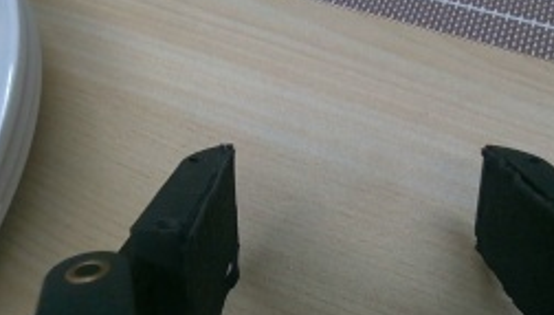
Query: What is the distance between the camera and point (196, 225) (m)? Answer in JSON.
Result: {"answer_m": 0.069}
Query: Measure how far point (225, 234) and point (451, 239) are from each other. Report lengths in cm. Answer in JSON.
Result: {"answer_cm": 5.6}
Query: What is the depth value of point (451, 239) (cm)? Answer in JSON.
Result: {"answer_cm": 11.0}
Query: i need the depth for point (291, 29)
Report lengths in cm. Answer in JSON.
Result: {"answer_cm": 14.7}
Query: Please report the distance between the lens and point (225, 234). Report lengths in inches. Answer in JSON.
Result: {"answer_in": 3.4}
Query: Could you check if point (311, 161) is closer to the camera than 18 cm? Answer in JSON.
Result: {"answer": true}
